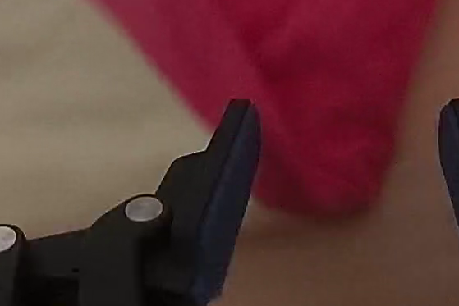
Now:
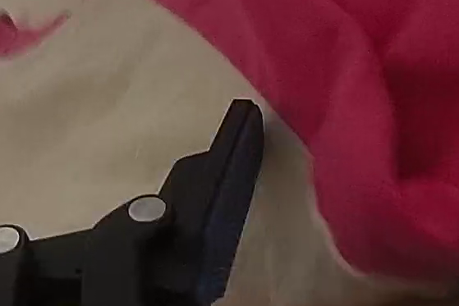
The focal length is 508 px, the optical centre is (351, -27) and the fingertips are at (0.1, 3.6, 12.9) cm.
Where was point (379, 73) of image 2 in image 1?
[257, 76]
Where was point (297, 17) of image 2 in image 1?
[197, 21]
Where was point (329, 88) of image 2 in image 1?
[219, 83]
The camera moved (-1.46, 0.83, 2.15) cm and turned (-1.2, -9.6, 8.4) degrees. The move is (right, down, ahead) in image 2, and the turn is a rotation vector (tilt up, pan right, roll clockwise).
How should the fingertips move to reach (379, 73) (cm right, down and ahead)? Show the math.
Match in image 1: (257, 76)
Lens distortion: too large to triangulate
Depth ≈ 11.2 cm
Right of the camera = (x − centre x) × depth ÷ focal length = (379 − 351) × 11.2 ÷ 508 = 0.6 cm
Down from the camera = (y − centre y) × depth ÷ focal length = (73 − (-27)) × 11.2 ÷ 508 = 2.2 cm
From the fingertips = (right, down, depth) − fingertips = (0.6, 2.2, 11.2) − (0.1, 3.6, 12.9) = (0.5, -1.4, -1.7) cm
Is that point where the fingertips would close? maybe
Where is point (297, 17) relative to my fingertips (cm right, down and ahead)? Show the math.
Match in image 1: (197, 21)
Lens distortion: too large to triangulate
Depth ≈ 13.2 cm
Right of the camera = (x − centre x) × depth ÷ focal length = (297 − 351) × 13.2 ÷ 508 = -1.4 cm
Down from the camera = (y − centre y) × depth ÷ focal length = (17 − (-27)) × 13.2 ÷ 508 = 1.1 cm
From the fingertips = (right, down, depth) − fingertips = (-1.4, 1.1, 13.2) − (0.1, 3.6, 12.9) = (-1.5, -2.5, 0.3) cm
Is that point where the fingertips would close? no
